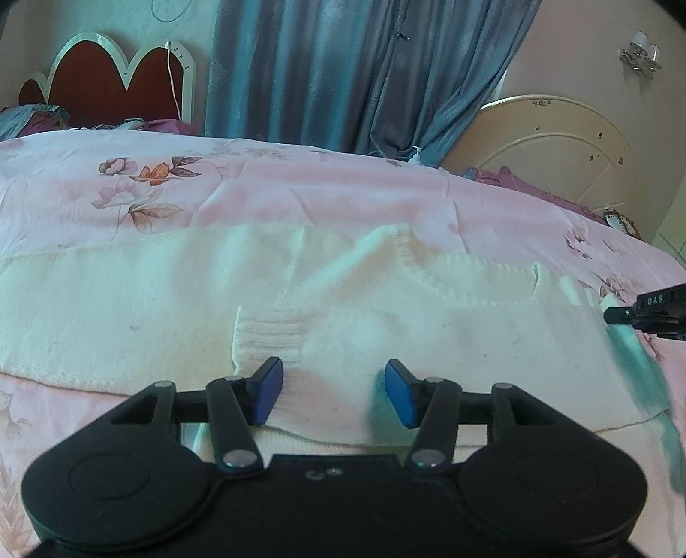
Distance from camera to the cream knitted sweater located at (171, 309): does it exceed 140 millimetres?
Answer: Yes
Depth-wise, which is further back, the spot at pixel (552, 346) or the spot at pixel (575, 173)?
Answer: The spot at pixel (575, 173)
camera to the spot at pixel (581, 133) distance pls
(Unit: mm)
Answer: 1199 millimetres
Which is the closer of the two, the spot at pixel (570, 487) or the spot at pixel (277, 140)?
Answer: The spot at pixel (570, 487)
